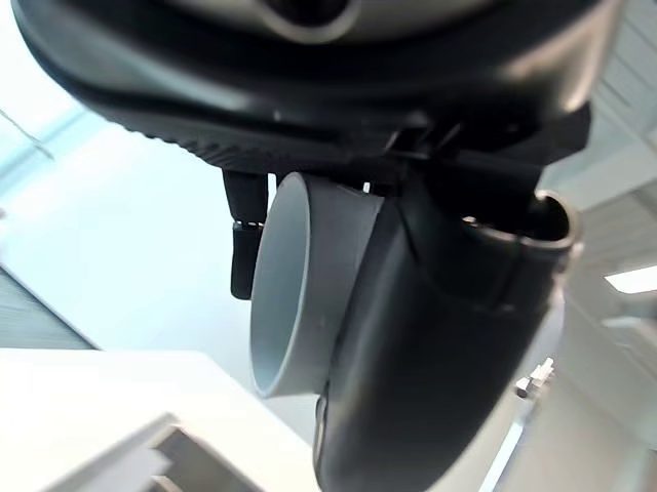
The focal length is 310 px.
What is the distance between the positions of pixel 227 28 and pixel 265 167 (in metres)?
0.05

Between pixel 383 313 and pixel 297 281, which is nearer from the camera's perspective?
pixel 383 313

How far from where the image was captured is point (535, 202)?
6.1 centimetres

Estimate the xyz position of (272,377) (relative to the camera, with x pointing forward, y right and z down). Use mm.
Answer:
(114, -26, 44)

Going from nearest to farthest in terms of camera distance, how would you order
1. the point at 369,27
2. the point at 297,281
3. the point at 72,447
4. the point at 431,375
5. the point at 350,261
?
the point at 369,27 → the point at 431,375 → the point at 350,261 → the point at 297,281 → the point at 72,447

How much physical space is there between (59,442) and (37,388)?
8.8 centimetres

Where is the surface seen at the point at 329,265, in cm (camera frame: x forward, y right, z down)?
(8.5, -0.4, 0.2)

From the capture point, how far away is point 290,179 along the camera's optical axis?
4.11 inches

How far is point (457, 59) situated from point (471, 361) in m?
0.05

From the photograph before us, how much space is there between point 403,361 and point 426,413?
1.5 centimetres

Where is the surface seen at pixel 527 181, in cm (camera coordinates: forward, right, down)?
(5.7, 3.3, -1.4)

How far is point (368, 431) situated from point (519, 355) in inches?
1.48

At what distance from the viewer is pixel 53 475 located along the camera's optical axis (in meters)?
0.25

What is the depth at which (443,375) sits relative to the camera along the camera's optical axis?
2.47 inches

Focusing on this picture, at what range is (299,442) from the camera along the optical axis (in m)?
1.02

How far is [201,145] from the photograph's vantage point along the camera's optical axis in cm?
6.1

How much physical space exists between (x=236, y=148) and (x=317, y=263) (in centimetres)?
3.5

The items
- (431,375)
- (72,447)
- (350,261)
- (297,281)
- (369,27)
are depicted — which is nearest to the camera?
(369,27)

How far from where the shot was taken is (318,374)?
8.7 centimetres

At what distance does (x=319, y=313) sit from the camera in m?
0.08

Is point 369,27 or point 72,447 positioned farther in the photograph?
point 72,447

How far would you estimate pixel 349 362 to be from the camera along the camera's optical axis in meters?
0.07
